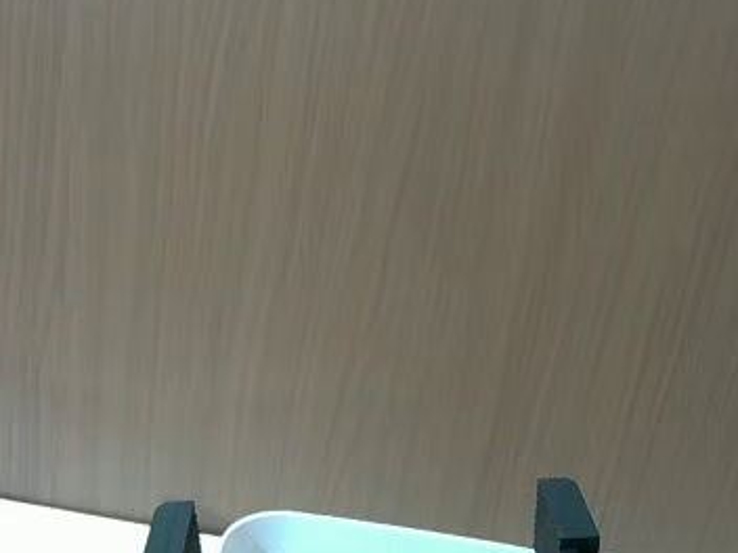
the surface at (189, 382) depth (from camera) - 19.4 in
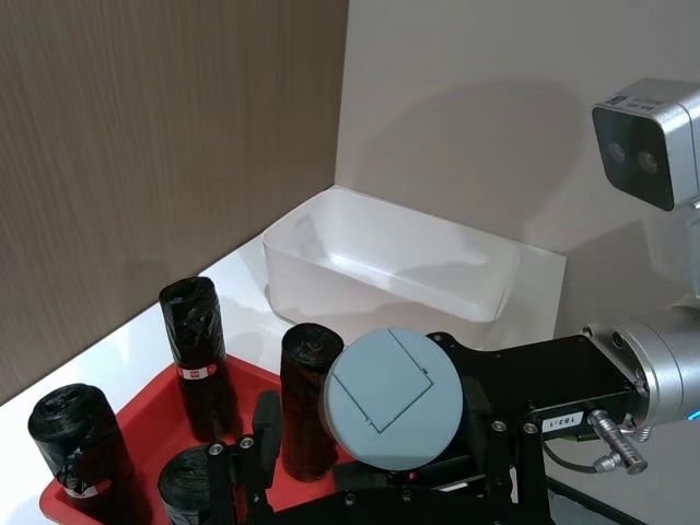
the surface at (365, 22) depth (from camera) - 28.9 in
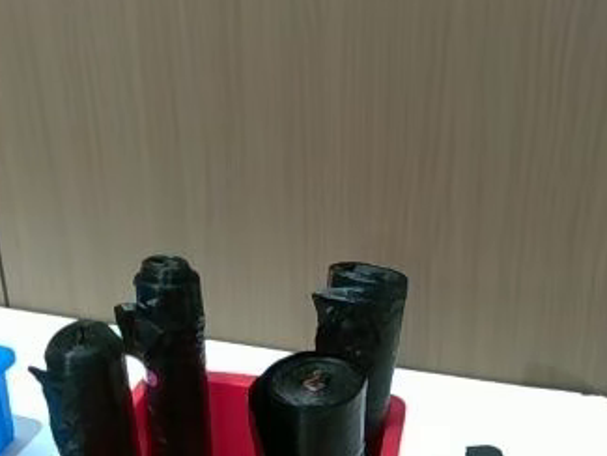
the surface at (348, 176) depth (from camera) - 23.3 in
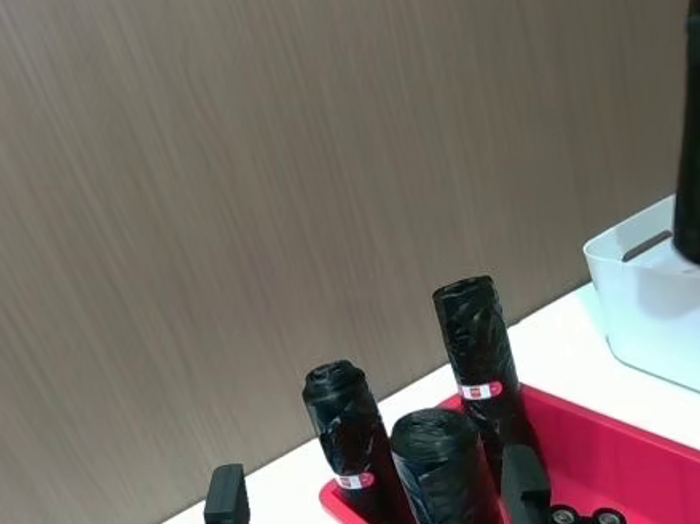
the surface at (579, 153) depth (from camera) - 27.5 in
